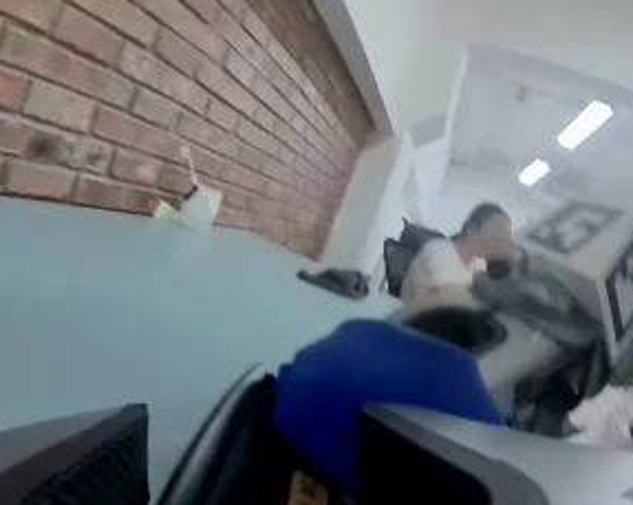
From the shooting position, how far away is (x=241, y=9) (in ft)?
2.08

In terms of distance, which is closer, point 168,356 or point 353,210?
point 168,356

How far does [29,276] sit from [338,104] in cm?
127.0

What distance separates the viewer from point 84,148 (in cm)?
44.9

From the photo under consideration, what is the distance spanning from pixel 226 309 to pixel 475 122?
3671 millimetres

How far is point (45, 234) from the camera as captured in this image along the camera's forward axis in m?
0.31

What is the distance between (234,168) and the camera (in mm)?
845

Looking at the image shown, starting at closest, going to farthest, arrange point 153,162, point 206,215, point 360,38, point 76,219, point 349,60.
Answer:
point 76,219, point 153,162, point 206,215, point 360,38, point 349,60

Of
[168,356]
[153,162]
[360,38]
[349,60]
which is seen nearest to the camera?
[168,356]

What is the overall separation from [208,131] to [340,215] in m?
1.18

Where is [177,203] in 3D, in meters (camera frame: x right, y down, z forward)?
(-0.310, -0.111, 0.700)

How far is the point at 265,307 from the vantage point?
0.41 m

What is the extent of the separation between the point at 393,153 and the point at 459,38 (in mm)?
749

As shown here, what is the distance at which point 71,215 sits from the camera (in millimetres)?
419

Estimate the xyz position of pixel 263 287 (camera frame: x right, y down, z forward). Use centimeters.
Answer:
(-7.7, 5.3, 48.6)

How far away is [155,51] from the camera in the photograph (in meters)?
0.50

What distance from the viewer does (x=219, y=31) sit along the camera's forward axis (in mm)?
607

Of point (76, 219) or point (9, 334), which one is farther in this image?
point (76, 219)

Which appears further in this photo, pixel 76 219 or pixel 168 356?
pixel 76 219

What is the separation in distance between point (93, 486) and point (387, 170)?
72.50 inches

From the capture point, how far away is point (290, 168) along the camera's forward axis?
3.700 feet

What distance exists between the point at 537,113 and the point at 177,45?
3.36m

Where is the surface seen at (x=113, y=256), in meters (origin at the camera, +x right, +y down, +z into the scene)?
(-0.239, 0.006, 0.350)
